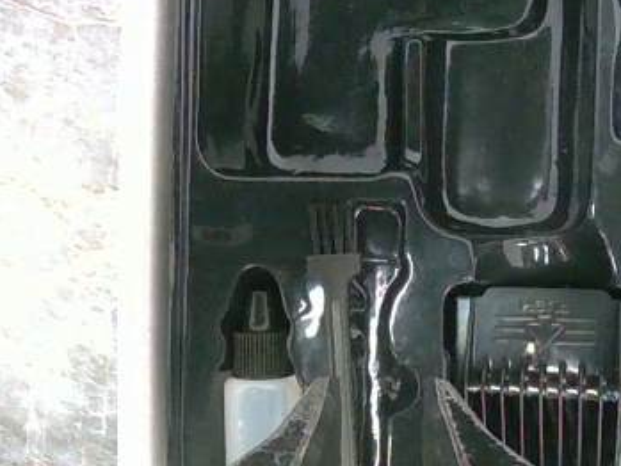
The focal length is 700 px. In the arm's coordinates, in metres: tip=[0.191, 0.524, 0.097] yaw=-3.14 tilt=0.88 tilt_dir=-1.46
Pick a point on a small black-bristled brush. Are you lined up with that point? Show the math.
Small black-bristled brush: pixel (333, 262)
Where the gripper would land, going straight down: (398, 382)
Offset right in the image ≈ -0.016 m
Offset up in the image ≈ 0.031 m
Image right, in the arm's axes = (cos(yaw), sin(yaw)) = (cos(-3.14), sin(-3.14)) = (-1.000, -0.002)
Image up, in the arm's axes = (-sin(yaw), cos(yaw)) = (0.002, -1.000)
Move = offset right × image right + offset up × image up = -0.016 × (-1.000, -0.002) + 0.031 × (0.002, -1.000) = (0.016, -0.031) m
New position = tip + move = (0.191, 0.524) + (0.016, -0.031) = (0.207, 0.493) m
Length of the move = √(0.016² + (-0.031)²) = 0.035 m
Lined up (within 0.02 m)? 0.035 ≥ 0.02, so no
